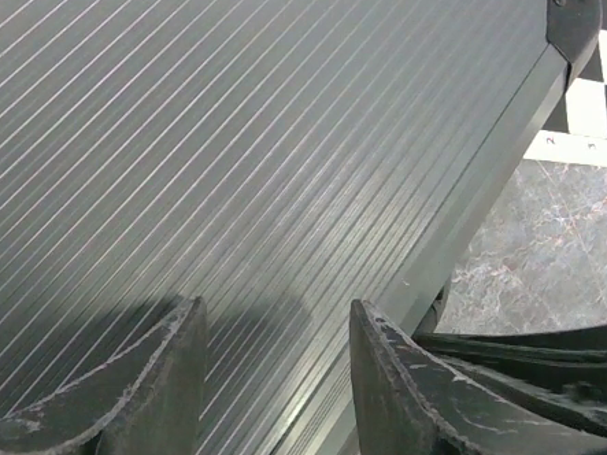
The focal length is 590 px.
how far behind the spot at (76, 359), depth-wise, is the spot at (365, 73), in centimeters? 5.1
Depth ordering question: the spot at (48, 77) in front of the spot at (577, 398) relative to the camera? Answer yes or no. yes
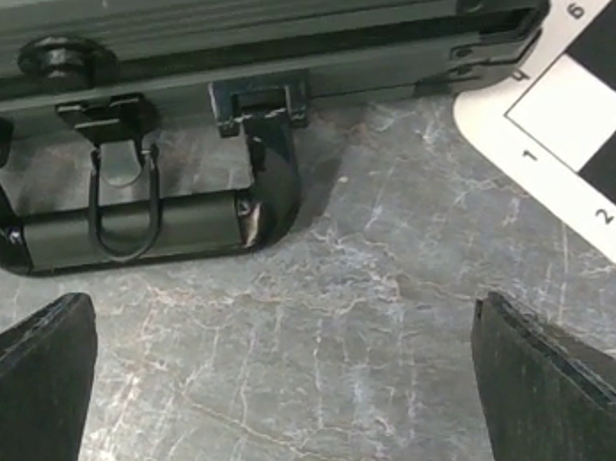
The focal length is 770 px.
Depth ordering question: the spot at (458, 18) in front of the spot at (402, 96) relative to the camera? Answer yes or no. yes
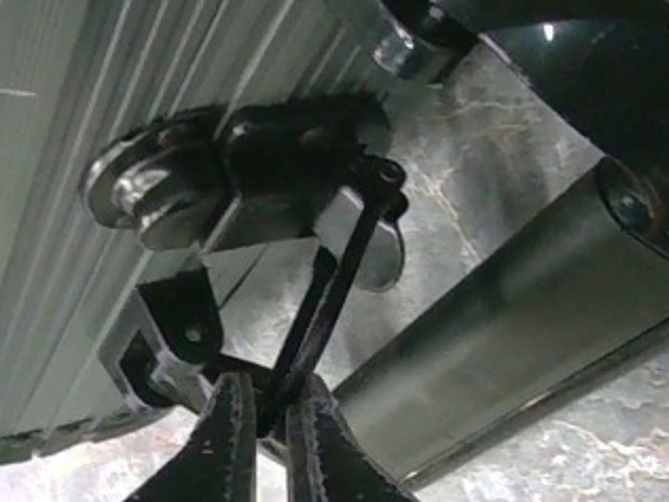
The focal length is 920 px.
Depth ordering question: the spot at (570, 85) in front of the spot at (195, 183) relative to the camera? Answer yes or no. yes
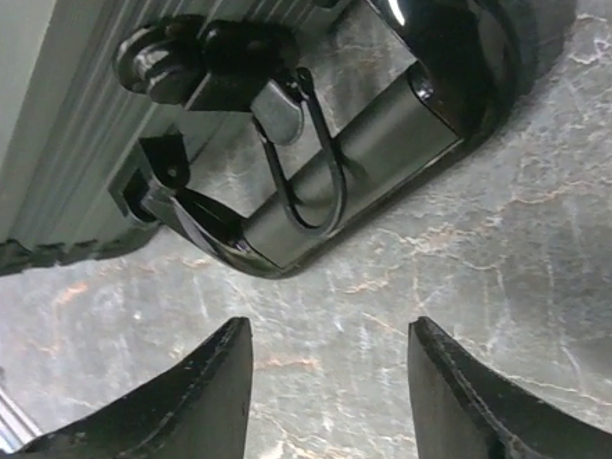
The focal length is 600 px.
Depth ordering question: the spot at (439, 25) in front of the spot at (154, 237) relative to the camera? Answer yes or no. yes
